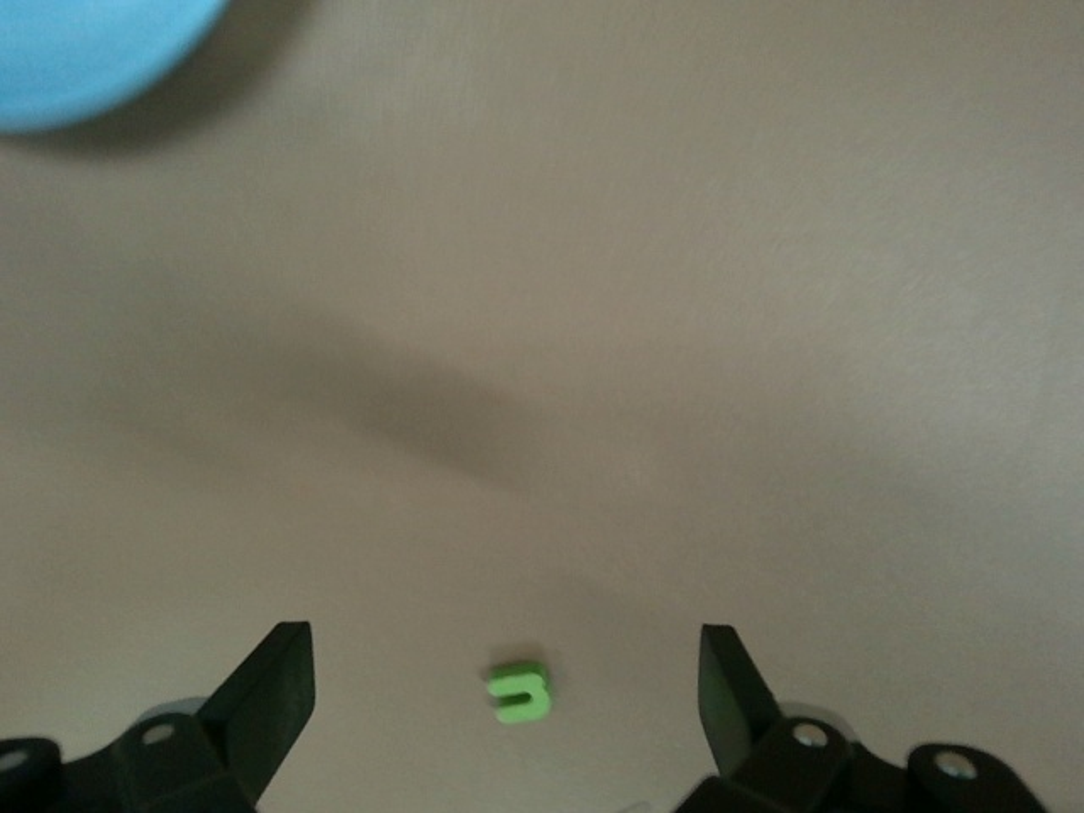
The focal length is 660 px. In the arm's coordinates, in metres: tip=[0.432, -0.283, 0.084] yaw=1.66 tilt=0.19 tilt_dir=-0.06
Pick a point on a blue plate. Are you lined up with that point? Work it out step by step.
Blue plate: at (77, 58)
Going straight down, the gripper lands at: (527, 507)
Offset right in the image: about -0.132 m
Offset up in the image: about 0.157 m
Image right, in the arm's axes = (cos(yaw), sin(yaw)) = (cos(1.66), sin(1.66)) = (-0.089, 0.996)
Image up, in the arm's axes = (-sin(yaw), cos(yaw)) = (-0.996, -0.089)
Move = offset right * image right + offset up * image up = -0.132 * (-0.089, 0.996) + 0.157 * (-0.996, -0.089) = (-0.145, -0.145) m
New position = tip + move = (0.432, -0.283) + (-0.145, -0.145) = (0.287, -0.428) m
Distance to move = sqrt((-0.145)^2 + (-0.145)^2) = 0.205 m
Lined up (within 0.02 m)? 0.205 >= 0.02, so no
